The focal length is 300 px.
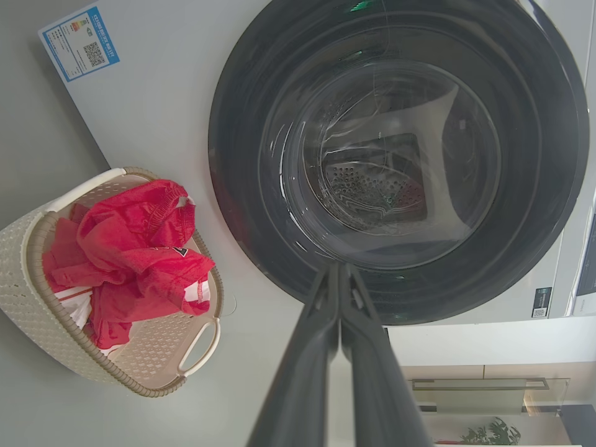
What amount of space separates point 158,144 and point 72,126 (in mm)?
124

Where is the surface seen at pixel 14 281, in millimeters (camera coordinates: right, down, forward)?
(-249, 51, 282)

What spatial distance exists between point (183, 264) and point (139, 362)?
17.2cm

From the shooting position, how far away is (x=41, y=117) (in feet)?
1.386

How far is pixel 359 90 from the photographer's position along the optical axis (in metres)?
0.386

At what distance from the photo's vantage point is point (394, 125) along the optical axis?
0.403m

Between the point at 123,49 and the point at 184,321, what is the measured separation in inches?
14.76

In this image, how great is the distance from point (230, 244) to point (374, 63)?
13.36 inches

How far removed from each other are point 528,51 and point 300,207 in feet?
1.102

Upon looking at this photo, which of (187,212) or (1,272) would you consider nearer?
(1,272)

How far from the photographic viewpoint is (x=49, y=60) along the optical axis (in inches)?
16.78

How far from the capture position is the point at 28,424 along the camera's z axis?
38.0cm

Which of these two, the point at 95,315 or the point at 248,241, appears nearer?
the point at 95,315

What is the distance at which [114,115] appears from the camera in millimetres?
445

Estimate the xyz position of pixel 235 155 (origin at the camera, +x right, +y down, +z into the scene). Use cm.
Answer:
(-7.9, -8.8, 40.7)

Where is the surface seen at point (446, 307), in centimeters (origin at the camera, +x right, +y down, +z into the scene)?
(22.7, 12.8, 43.2)

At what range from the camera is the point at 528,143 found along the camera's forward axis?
328mm

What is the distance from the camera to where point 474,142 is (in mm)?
376

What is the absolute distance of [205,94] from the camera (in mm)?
406

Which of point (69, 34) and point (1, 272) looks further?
point (69, 34)

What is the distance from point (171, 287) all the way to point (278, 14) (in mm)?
307
